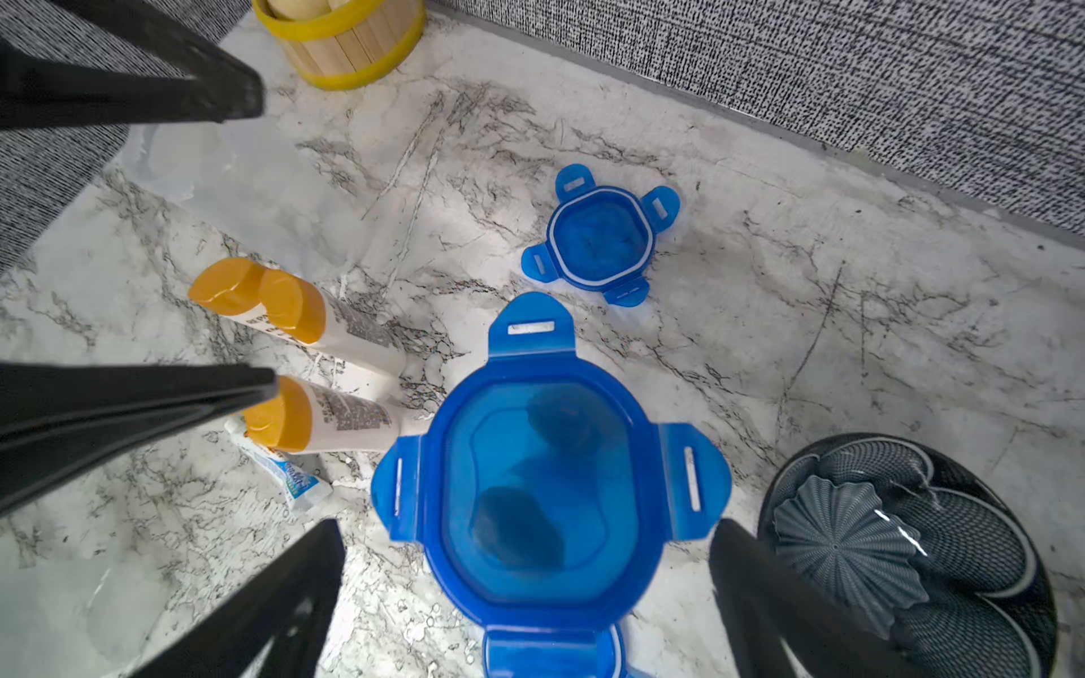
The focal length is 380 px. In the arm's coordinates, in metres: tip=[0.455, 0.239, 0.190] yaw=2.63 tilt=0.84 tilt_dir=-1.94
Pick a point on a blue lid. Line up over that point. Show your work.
Blue lid: at (546, 487)
Spot straight below the gripper: (546, 529)
Gap right in the picture ~ 0.000 m
Gap up in the picture ~ 0.013 m
Picture right, in the arm's axes = (cos(yaw), sin(yaw)) = (cos(2.63), sin(2.63)) = (-0.872, 0.490)
Picture up, in the arm's axes = (-sin(yaw), cos(yaw)) = (-0.490, -0.872)
Move = gap right * picture right + gap up * picture up = 0.000 * (-0.872, 0.490) + 0.013 * (-0.490, -0.872) = (-0.006, -0.011) m
Target = tip + move = (0.455, 0.239) + (-0.006, -0.011) = (0.449, 0.228) m
Length of the move = sqrt((-0.006)**2 + (-0.011)**2) = 0.013 m
Already lined up (within 0.02 m)? 0.013 < 0.02, so yes
